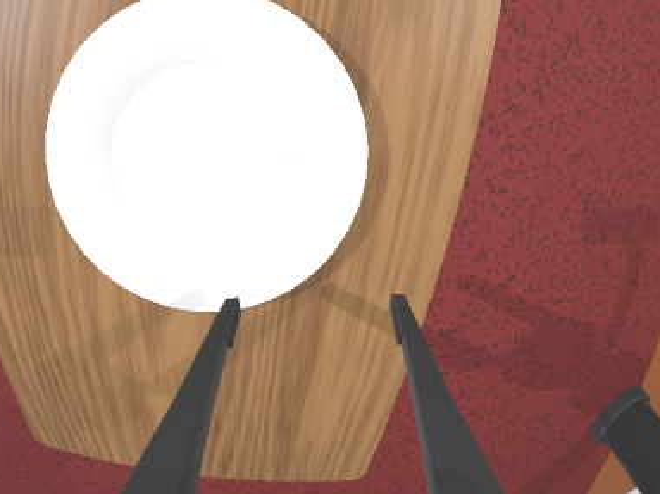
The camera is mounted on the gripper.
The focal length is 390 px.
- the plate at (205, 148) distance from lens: 19.2 cm.
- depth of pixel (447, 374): 29.2 cm.
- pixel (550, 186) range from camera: 23.3 cm.
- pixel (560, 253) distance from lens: 25.9 cm.
